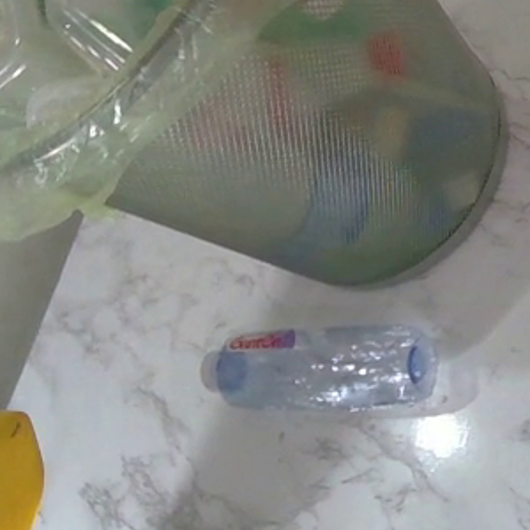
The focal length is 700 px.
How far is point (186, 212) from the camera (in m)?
0.372
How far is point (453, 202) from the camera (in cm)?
45.5
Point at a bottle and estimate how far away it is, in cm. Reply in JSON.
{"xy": [354, 368], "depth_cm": 44.7}
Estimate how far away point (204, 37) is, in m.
0.268
